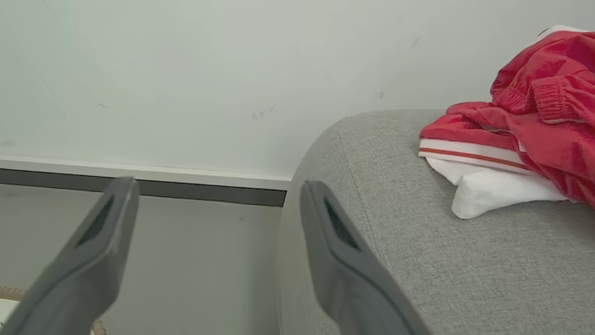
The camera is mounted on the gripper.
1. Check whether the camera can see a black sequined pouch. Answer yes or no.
No
2. Report the depth value at the spot at pixel (153, 141). Give it in centimeters. Roughly is fine.
The depth is 74 centimetres.
3. Point to the sofa.
(529, 301)
